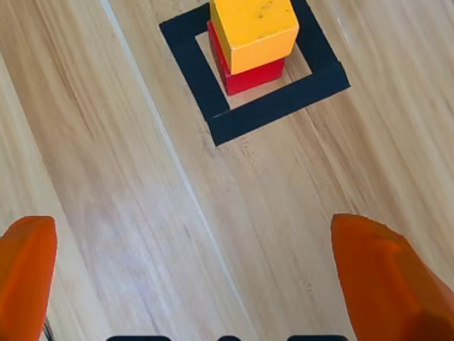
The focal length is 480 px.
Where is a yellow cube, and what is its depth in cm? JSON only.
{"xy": [255, 22], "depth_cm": 26.5}
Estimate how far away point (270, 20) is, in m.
0.264
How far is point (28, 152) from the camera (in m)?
0.359
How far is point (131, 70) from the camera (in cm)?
35.5
